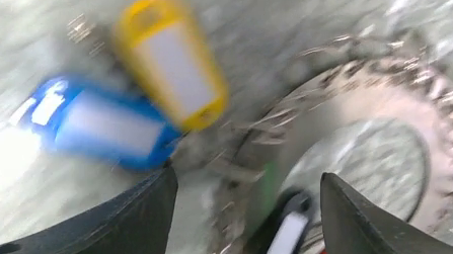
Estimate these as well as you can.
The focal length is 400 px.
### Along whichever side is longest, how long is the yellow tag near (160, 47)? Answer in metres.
Looks like 0.048 m.

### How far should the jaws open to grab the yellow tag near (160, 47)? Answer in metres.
My estimate is 0.027 m.

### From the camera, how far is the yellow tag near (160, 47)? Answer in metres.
Maybe 0.126 m.

